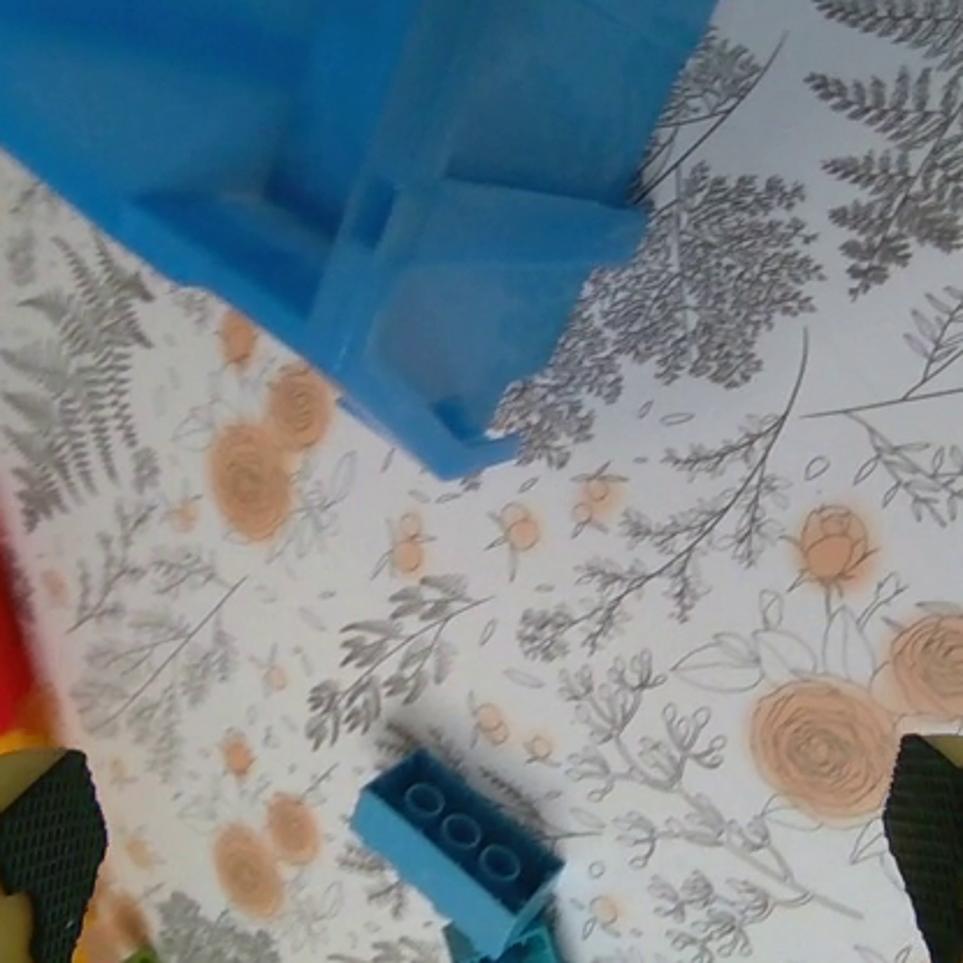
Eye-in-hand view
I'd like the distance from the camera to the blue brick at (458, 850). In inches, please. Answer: Around 11.2 in
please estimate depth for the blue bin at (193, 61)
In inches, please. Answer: Around 10.6 in
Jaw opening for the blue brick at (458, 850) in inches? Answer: Around 1.4 in
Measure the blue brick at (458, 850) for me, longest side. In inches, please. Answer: Around 2.5 in
